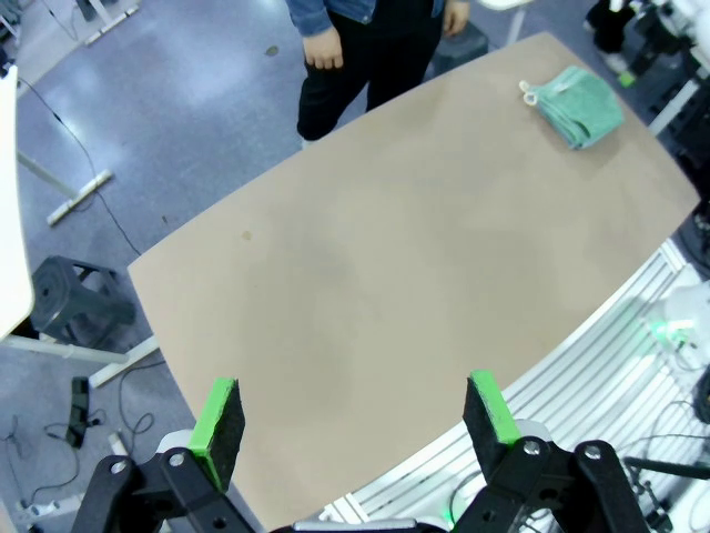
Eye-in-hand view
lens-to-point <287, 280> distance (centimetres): 72.3
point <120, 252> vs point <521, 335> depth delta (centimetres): 108.4
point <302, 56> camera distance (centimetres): 198.7
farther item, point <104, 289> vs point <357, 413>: point <104, 289>
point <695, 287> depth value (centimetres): 68.4
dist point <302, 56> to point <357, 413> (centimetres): 198.0
